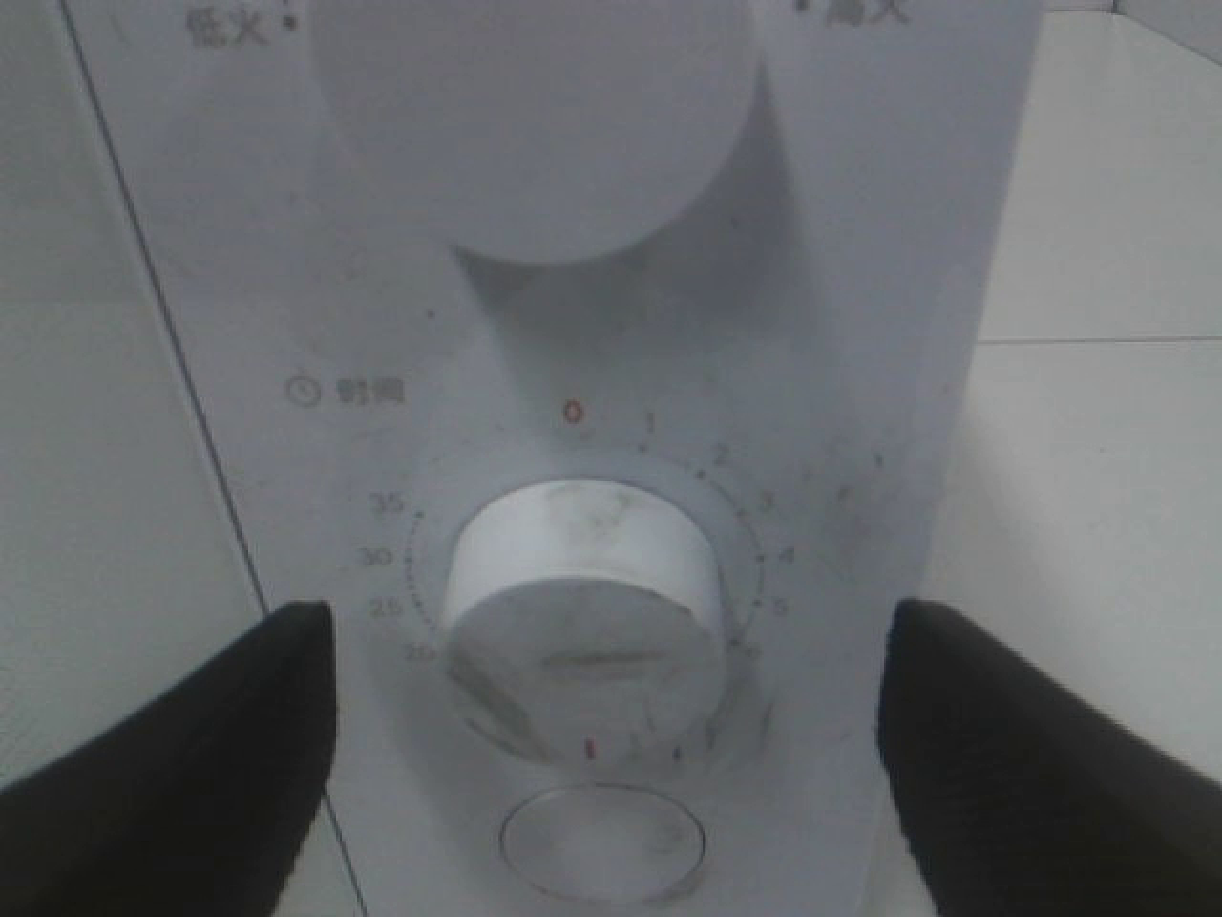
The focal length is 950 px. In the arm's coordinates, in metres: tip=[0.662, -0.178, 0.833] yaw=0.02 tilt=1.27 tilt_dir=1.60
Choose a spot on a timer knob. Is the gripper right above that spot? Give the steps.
Timer knob: at (585, 581)
Spot straight below the gripper: (612, 668)
Gap right in the image ≈ -0.003 m
Gap up in the image ≈ 0.001 m
Image right, in the arm's axes = (cos(yaw), sin(yaw)) = (cos(0.02), sin(0.02)) = (1.000, 0.020)
Image up, in the arm's axes = (-sin(yaw), cos(yaw)) = (-0.020, 1.000)
Move = gap right × image right + gap up × image up = -0.003 × (1.000, 0.020) + 0.001 × (-0.020, 1.000) = (-0.003, 0.001) m
Goal = tip + move = (0.662, -0.178) + (-0.003, 0.001) = (0.659, -0.177) m
Length of the move = √((-0.003)² + 0.001²) = 0.003 m
Lined up (within 0.02 m)? 0.003 < 0.02, so yes
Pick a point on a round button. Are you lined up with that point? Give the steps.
Round button: at (600, 839)
Spot straight below the gripper: (612, 668)
Gap right in the image ≈ -0.002 m
Gap up in the image ≈ 0.012 m, ignoring height (the point only appears below the landing spot because of the viewpoint)
Image right, in the arm's axes = (cos(yaw), sin(yaw)) = (cos(0.02), sin(0.02)) = (1.000, 0.020)
Image up, in the arm's axes = (-sin(yaw), cos(yaw)) = (-0.020, 1.000)
Move = gap right × image right + gap up × image up = -0.002 × (1.000, 0.020) + 0.012 × (-0.020, 1.000) = (-0.002, 0.012) m
Goal = tip + move = (0.662, -0.178) + (-0.002, 0.012) = (0.660, -0.166) m
Length of the move = √((-0.002)² + 0.012²) = 0.012 m
Lined up (within 0.02 m)? 0.012 < 0.02, so yes
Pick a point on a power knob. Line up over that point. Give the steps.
Power knob: at (535, 113)
Spot straight below the gripper: (612, 668)
Gap right in the image ≈ -0.006 m
Gap up in the image ≈ 0.006 m
Image right, in the arm's axes = (cos(yaw), sin(yaw)) = (cos(0.02), sin(0.02)) = (1.000, 0.020)
Image up, in the arm's axes = (-sin(yaw), cos(yaw)) = (-0.020, 1.000)
Move = gap right × image right + gap up × image up = -0.006 × (1.000, 0.020) + 0.006 × (-0.020, 1.000) = (-0.006, 0.006) m
Goal = tip + move = (0.662, -0.178) + (-0.006, 0.006) = (0.656, -0.172) m
Length of the move = √((-0.006)² + 0.006²) = 0.008 m
Lined up already (within 0.02 m)? 0.008 < 0.02, so yes
